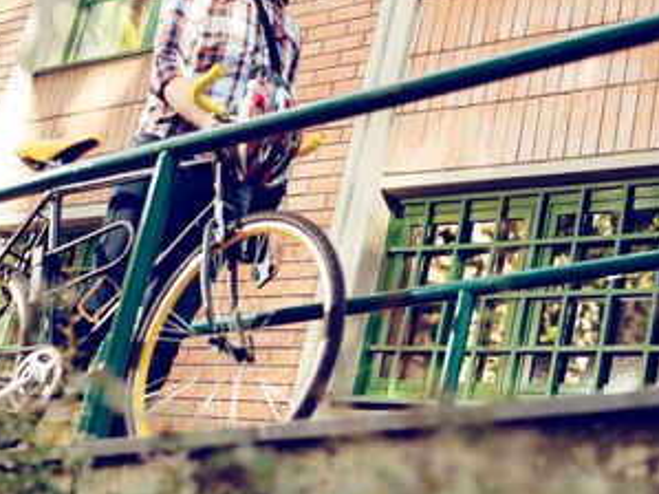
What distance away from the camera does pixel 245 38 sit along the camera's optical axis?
446cm

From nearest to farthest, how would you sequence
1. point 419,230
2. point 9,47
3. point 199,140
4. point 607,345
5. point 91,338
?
point 199,140 < point 91,338 < point 607,345 < point 419,230 < point 9,47

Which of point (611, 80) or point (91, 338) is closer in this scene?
point (91, 338)

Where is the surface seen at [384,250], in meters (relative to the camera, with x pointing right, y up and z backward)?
(0.27, -0.02, -6.97)

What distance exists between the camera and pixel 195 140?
3485 mm

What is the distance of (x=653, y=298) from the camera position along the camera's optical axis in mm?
5726

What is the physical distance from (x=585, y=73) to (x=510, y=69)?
360cm

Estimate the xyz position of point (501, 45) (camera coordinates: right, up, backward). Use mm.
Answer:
(833, 979, -6731)

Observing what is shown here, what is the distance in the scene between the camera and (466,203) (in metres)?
6.71

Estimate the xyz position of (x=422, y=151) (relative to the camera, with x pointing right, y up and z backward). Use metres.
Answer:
(0.45, 0.47, -6.82)

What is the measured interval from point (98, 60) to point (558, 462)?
24.0 ft

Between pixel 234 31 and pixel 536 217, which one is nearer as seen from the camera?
pixel 234 31

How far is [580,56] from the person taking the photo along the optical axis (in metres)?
2.62

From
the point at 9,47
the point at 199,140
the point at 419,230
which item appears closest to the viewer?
the point at 199,140

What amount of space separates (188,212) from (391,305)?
820mm

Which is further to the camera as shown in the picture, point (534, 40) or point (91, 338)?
point (534, 40)

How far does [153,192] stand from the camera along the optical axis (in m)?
3.50

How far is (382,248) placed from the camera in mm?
6962

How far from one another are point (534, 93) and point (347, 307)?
2920mm

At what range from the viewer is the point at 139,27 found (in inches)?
364

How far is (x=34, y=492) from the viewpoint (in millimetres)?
2771

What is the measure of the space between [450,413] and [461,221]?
4.71m

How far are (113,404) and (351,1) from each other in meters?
4.89
